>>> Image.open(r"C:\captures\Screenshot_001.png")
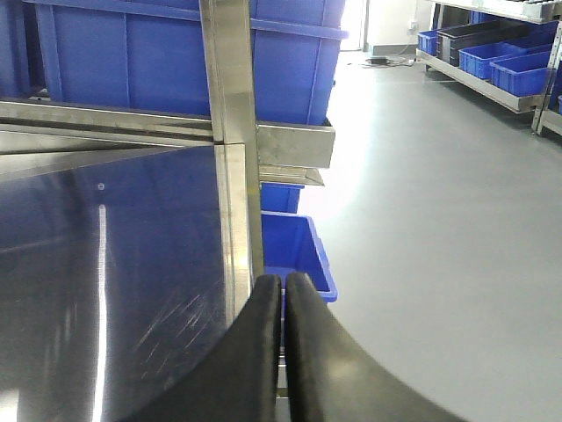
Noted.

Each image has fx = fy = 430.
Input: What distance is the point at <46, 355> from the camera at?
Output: 29.3 centimetres
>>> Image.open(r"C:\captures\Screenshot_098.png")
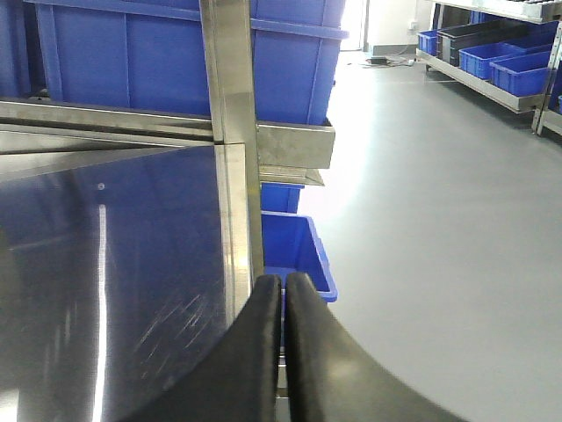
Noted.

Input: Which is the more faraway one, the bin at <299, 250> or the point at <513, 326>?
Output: the point at <513, 326>
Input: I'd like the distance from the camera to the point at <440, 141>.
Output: 262.7 centimetres
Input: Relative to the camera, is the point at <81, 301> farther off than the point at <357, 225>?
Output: no
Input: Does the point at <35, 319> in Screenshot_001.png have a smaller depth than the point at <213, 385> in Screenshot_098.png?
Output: no
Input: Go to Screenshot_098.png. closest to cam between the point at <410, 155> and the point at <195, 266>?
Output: the point at <195, 266>
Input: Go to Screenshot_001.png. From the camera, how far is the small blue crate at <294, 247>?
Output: 109.2 centimetres
